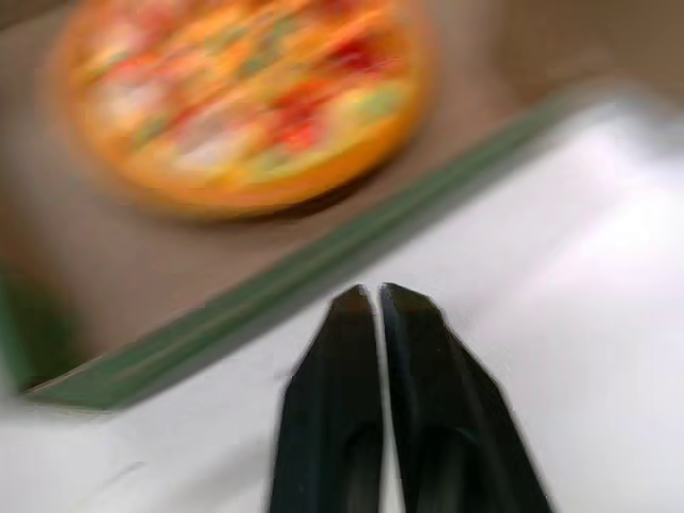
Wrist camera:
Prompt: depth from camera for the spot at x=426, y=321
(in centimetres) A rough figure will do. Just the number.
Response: 8

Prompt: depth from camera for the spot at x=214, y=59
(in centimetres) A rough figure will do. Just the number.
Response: 17

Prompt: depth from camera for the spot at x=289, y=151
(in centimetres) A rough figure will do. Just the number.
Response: 16

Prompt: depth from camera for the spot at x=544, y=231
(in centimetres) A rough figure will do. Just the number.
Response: 16

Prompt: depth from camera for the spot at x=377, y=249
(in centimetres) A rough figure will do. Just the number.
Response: 16

